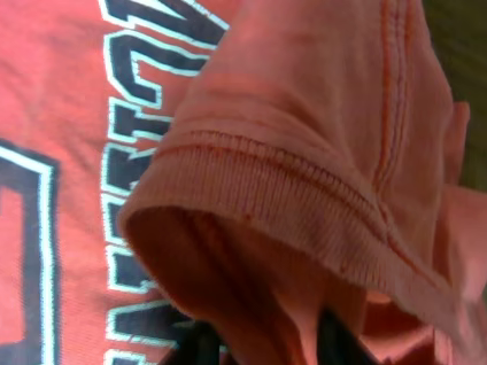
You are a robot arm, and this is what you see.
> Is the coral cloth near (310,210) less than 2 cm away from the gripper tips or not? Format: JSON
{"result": false}
